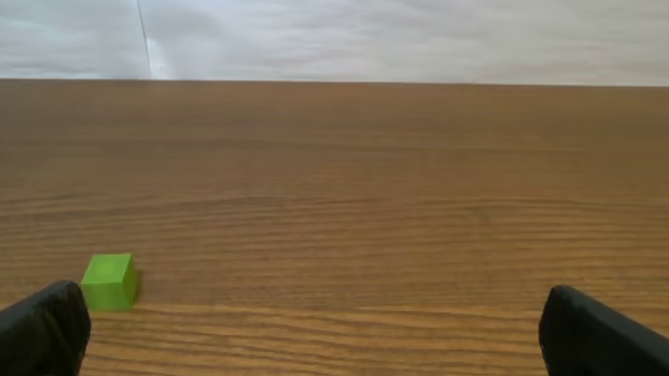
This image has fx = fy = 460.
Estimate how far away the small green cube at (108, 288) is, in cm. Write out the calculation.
Real span ≈ 3.5 cm
Endpoints: (108, 255), (108, 308)
Apparent span = 308 - 255 = 53 px
Distance = focal length × real span / apparent span = 460 × 3.5 / 53 = 30.4 cm
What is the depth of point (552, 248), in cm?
36.1
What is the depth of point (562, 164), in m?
0.462
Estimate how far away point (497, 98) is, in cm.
59.3
